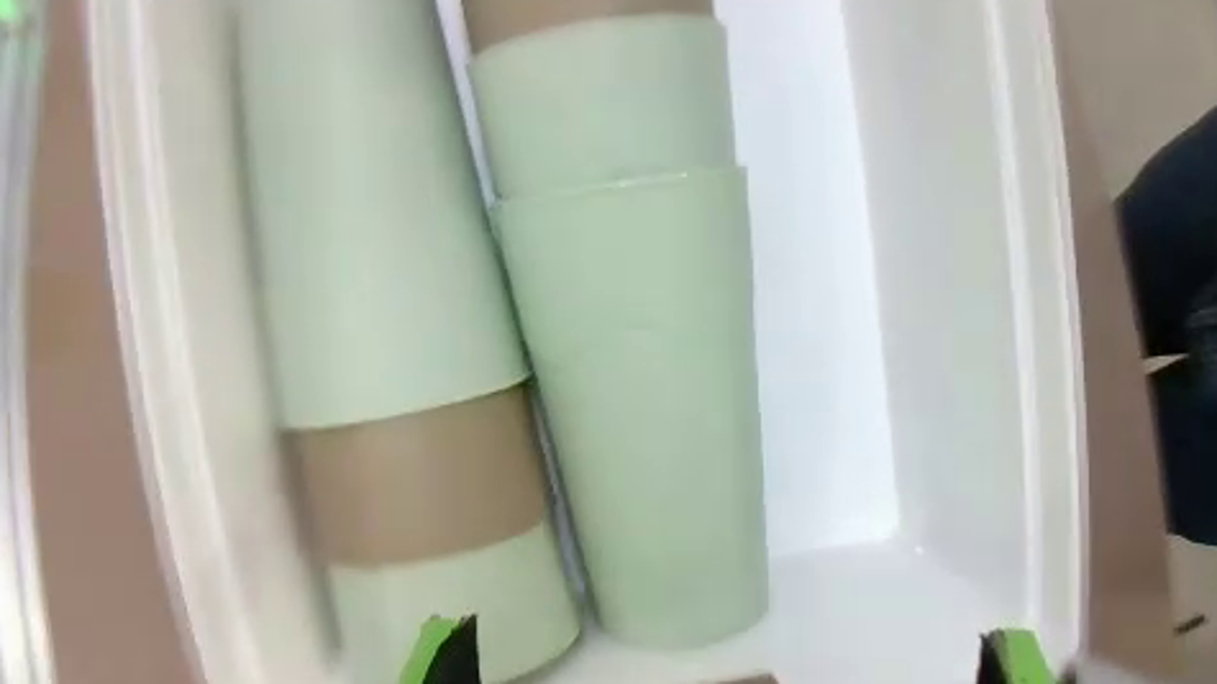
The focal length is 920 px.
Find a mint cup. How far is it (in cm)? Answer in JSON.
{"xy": [595, 101], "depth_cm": 25.1}
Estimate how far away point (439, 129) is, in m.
0.267
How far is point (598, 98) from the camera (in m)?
0.251
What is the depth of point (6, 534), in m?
0.508
